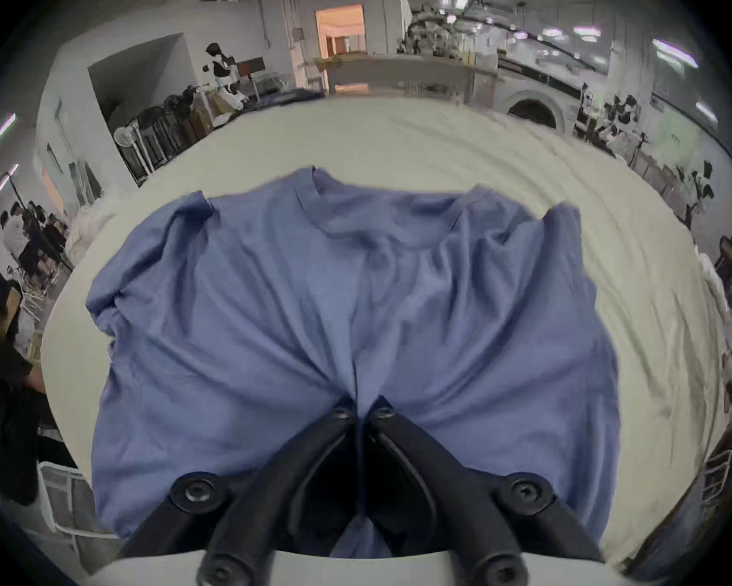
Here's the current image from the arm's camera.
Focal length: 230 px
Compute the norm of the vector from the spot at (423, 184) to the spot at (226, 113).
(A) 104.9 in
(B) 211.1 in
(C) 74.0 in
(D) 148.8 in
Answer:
D
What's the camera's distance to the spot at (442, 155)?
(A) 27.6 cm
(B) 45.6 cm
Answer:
A
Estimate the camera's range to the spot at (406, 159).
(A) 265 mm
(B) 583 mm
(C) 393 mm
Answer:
A
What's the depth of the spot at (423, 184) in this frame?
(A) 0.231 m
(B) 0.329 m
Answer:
A
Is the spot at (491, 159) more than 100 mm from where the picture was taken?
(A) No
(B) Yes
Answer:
B
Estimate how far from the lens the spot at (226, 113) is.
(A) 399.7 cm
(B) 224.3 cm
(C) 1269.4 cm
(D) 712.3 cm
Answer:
B
